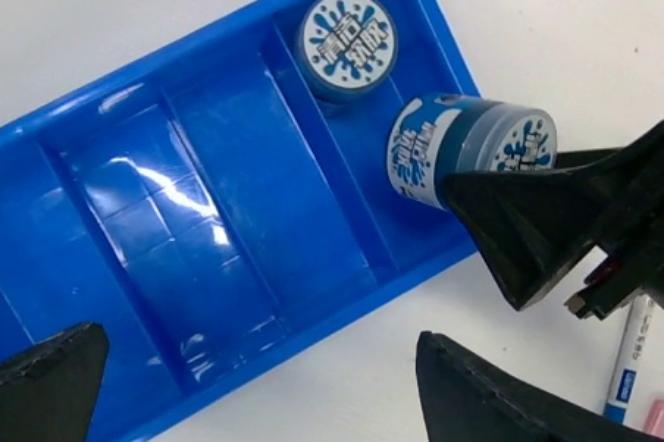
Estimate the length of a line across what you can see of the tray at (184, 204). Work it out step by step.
Real size ≈ 19.4 cm
Opposite edges: (134, 62), (282, 359)
Size in the image = √((282 − 134)² + (359 − 62)²) = 332 px
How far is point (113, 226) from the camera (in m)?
0.408
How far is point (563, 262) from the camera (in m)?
0.243
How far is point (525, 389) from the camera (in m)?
0.101
